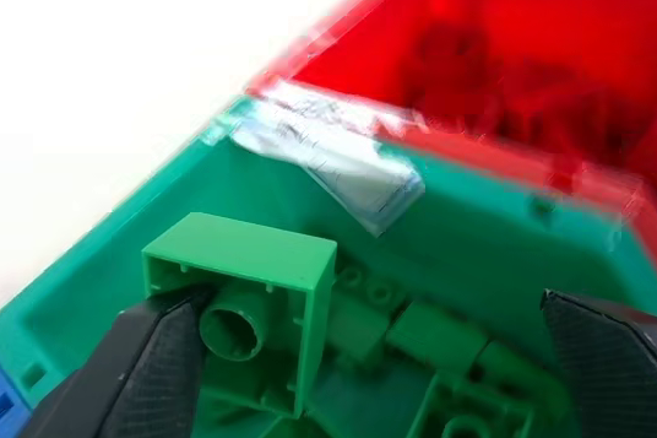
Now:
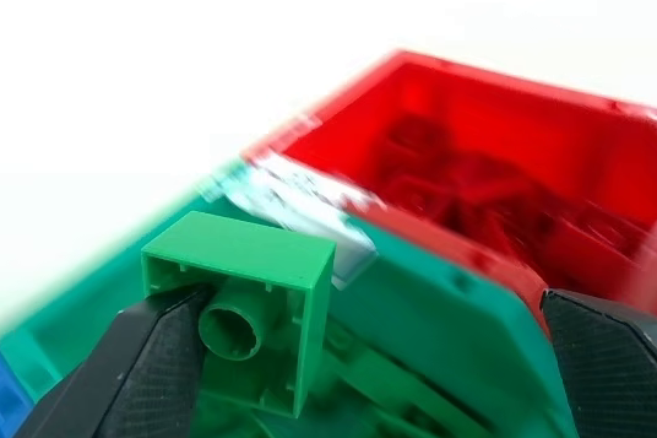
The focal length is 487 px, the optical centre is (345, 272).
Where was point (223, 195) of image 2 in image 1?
[226, 136]
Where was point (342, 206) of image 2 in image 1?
[373, 133]
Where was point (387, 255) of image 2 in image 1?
[436, 186]
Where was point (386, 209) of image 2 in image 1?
[428, 131]
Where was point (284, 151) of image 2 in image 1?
[295, 77]
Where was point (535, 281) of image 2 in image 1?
[637, 200]
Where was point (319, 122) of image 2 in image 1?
[332, 39]
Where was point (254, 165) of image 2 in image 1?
[260, 97]
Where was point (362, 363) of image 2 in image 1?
[410, 319]
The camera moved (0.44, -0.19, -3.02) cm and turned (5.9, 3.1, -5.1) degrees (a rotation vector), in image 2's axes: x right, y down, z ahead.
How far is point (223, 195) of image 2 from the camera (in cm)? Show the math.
Match in image 1: (226, 136)
Lens distortion: small
Corrected for the turn = (226, 136) rotated by (-5.9, -3.1, 5.1) degrees = (211, 176)
Disparity in y = 176 − 195 = -19 px
Pixels from centre = 176 − 272 = -96 px
Depth = (focal length × move down − pixels from centre × move ahead) ÷ disparity = (487 × (-0.19) − (-96) × (-3.02)) ÷ (-19) = (-92.53 − 289.92) ÷ (-19) = -382.45 ÷ (-19) = 20.1 cm
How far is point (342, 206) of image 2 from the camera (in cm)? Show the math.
Match in image 1: (373, 133)
Lens distortion: small
Corrected for the turn = (373, 133) rotated by (-5.9, -3.1, 5.1) degrees = (356, 188)
Disparity in y = 188 − 206 = -18 px
Pixels from centre = 188 − 272 = -84 px
Depth = (focal length × move down − pixels from centre × move ahead) ÷ disparity = (487 × (-0.19) − (-84) × (-3.02)) ÷ (-18) = (-92.53 − 253.68) ÷ (-18) = -346.21 ÷ (-18) = 19.2 cm
